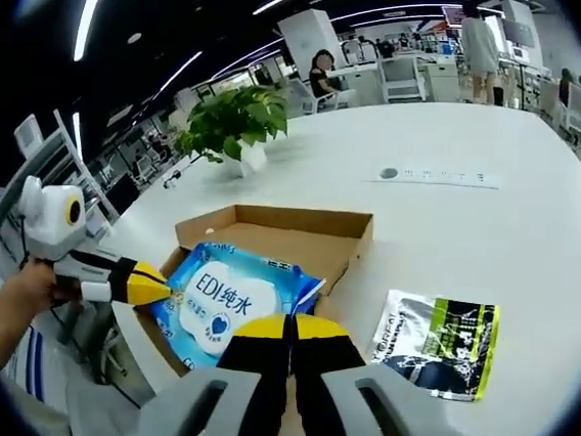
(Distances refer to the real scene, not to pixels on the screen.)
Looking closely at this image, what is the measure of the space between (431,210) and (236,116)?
21.28 inches

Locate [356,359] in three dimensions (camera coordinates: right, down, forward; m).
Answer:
(0.024, 0.052, 0.065)

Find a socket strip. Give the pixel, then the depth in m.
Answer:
(443,177), 0.353 m

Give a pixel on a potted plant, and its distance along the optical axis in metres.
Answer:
(230, 126), 0.563 metres

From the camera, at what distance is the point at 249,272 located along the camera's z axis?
16.5 cm

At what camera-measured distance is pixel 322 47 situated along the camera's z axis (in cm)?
388.6

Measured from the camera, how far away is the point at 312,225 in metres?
0.357

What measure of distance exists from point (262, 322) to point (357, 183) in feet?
1.319

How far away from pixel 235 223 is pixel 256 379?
0.423m

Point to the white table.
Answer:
(494, 244)

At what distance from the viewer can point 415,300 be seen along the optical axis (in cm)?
22.2

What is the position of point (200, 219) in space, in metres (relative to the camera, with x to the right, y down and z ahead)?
(-0.175, 0.003, 0.396)

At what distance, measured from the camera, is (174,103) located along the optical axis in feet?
16.877

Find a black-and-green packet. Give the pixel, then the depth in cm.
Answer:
[437, 336], 17.5 cm

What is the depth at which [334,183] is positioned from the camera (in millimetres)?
476

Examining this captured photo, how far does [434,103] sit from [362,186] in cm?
63.4

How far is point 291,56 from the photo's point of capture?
4.507 m

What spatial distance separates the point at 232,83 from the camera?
5.240 m

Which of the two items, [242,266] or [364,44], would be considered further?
[364,44]

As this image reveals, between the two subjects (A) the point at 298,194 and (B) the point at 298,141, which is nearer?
(A) the point at 298,194

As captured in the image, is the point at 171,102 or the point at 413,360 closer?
the point at 413,360

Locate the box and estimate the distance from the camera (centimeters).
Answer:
[279, 233], 37.5 centimeters
